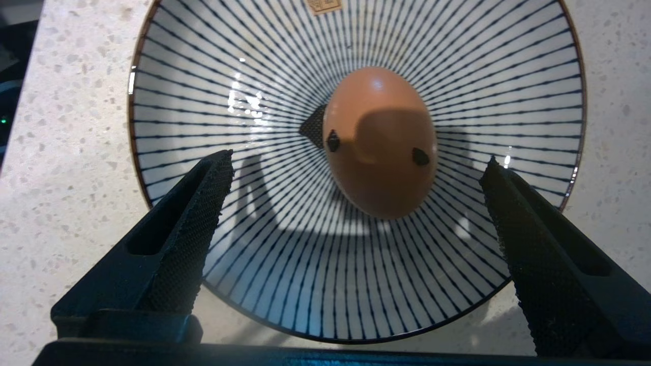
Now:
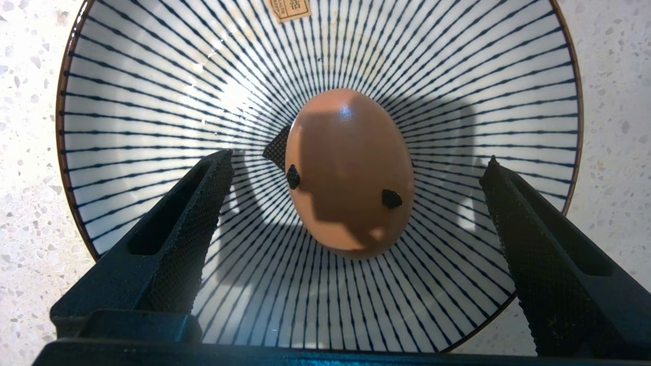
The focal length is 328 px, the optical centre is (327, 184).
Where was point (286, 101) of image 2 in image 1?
[319, 84]
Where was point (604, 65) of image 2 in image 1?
[604, 54]
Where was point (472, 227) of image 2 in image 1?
hidden
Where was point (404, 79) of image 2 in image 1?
[424, 64]
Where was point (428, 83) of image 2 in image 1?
[446, 68]
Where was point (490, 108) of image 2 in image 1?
[501, 90]
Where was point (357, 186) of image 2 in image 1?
[389, 145]
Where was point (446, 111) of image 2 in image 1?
[462, 93]
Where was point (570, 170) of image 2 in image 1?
[577, 140]
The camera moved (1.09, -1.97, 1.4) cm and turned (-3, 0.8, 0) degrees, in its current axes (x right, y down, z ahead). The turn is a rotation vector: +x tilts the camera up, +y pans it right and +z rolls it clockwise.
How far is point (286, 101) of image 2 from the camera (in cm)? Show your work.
Match in image 1: (319, 84)
Lens distortion: small
With the camera's turn undone = (319, 84) rotated by (3, -0.8, 0) degrees = (314, 65)
Shift in y = 65 - 101 = -36 px
Pixels from centre = 65 - 184 = -119 px
Depth = (focal length * move down - pixels from centre * move ahead) / shift = (328 * (-1.97) - (-119) * 1.4) / (-36) = (-646.16 - (-166.6)) / (-36) = -479.56 / (-36) = 13.3 cm
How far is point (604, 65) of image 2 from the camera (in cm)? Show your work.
Match in image 1: (604, 54)
Lens distortion: small
With the camera's turn undone = (604, 54) rotated by (3, -0.8, 0) degrees = (602, 35)
Shift in y = 35 - 65 = -30 px
Pixels from centre = 35 - 184 = -149 px
Depth = (focal length * move down - pixels from centre * move ahead) / shift = (328 * (-1.97) - (-149) * 1.4) / (-30) = (-646.16 - (-208.6)) / (-30) = -437.56 / (-30) = 14.6 cm
